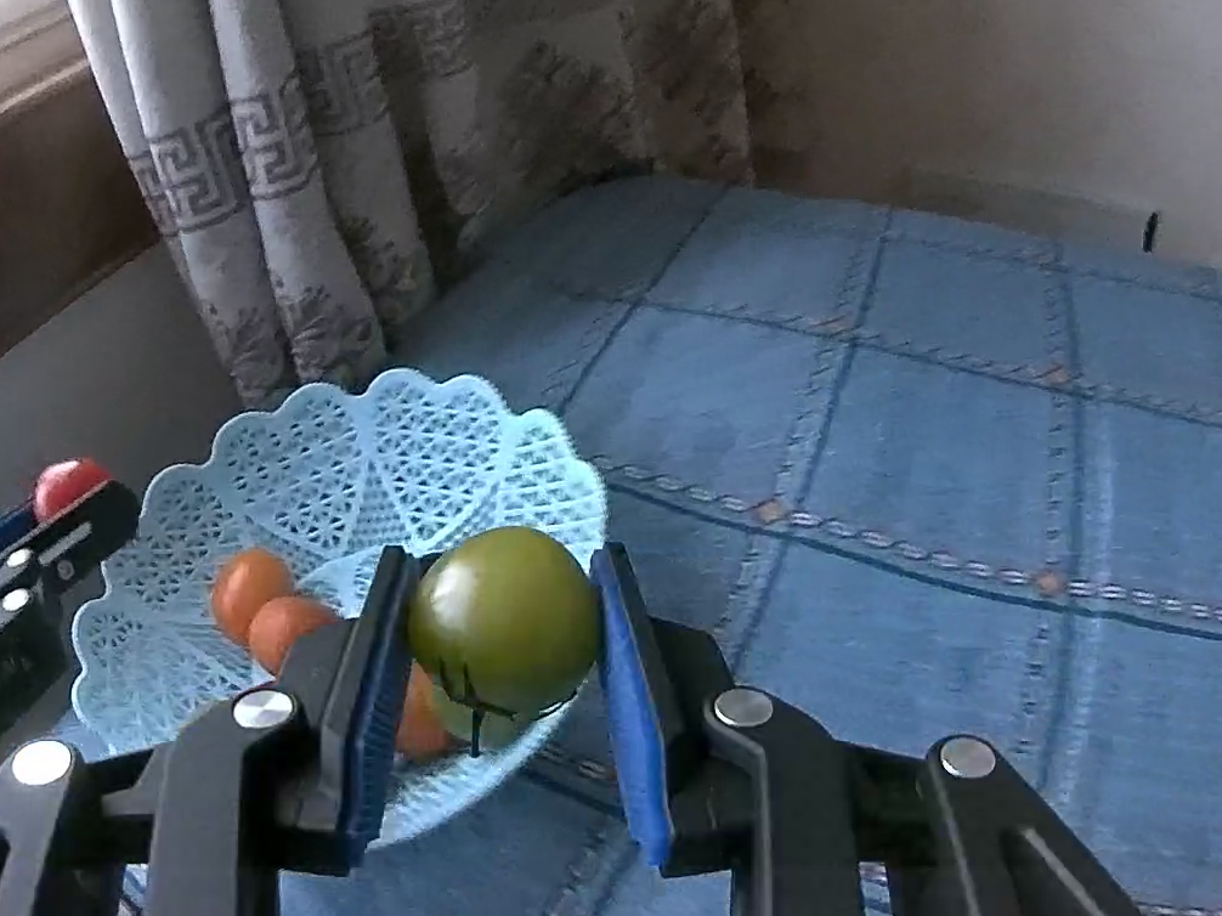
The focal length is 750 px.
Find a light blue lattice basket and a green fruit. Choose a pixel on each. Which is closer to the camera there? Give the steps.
Light blue lattice basket: pixel (338, 476), depth ≈ 34.2 cm
Green fruit: pixel (507, 608), depth ≈ 9.9 cm
Depths: 9.9 < 34.2
Closer: green fruit
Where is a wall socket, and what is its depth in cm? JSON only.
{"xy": [1046, 213], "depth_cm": 88.0}
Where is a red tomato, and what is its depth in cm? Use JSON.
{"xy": [74, 476], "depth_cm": 19.5}
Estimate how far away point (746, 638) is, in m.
0.257
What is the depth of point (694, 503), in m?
0.312
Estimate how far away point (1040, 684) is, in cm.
20.5
